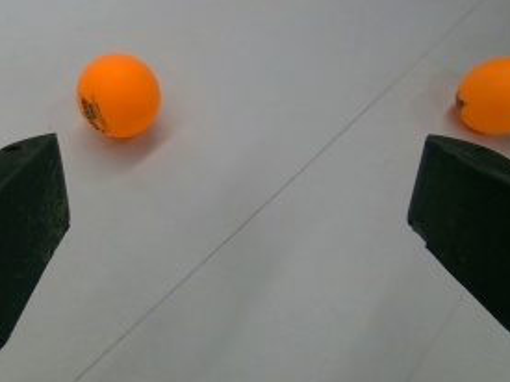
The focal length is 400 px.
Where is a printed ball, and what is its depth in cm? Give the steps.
Pixel: (117, 95)
Endpoints: (89, 64), (149, 125)
Span in the image = sqrt((149 - 89)**2 + (125 - 64)**2) = 86 px
True span ~ 3.9 cm
Depth = focal length * true span / span in the image = 400 * 3.9 / 86 = 18.1 cm
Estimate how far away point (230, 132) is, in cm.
21.3
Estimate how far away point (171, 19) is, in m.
0.256
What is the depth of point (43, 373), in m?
0.148
